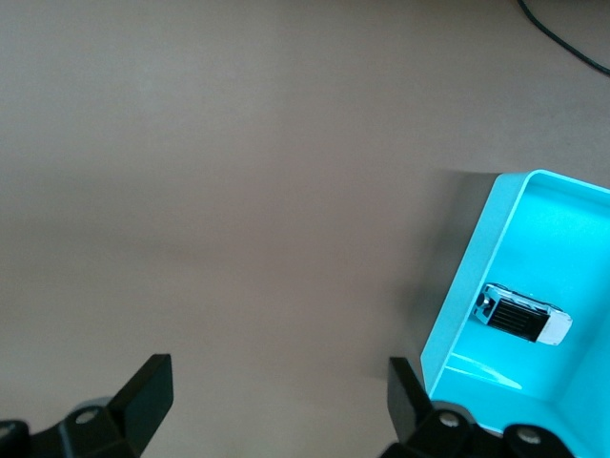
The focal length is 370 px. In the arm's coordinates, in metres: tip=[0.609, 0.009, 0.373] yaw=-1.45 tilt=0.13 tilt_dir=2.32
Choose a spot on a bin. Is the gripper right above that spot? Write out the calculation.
Bin: pixel (469, 285)
Going straight down, the gripper lands at: (325, 221)
Offset right in the picture ≈ 0.176 m
Offset up in the picture ≈ -0.062 m
Picture right, in the arm's axes = (cos(yaw), sin(yaw)) = (cos(-1.45), sin(-1.45)) = (0.121, -0.993)
Picture up, in the arm's axes = (-sin(yaw), cos(yaw)) = (0.993, 0.121)
Move = offset right × picture right + offset up × picture up = 0.176 × (0.121, -0.993) + (-0.062) × (0.993, 0.121) = (-0.040, -0.182) m
Goal = tip + move = (0.609, 0.009) + (-0.040, -0.182) = (0.569, -0.173) m
Distance to move = √((-0.040)² + (-0.182)²) = 0.186 m
Lined up (within 0.02 m)? 0.186 ≥ 0.02, so no
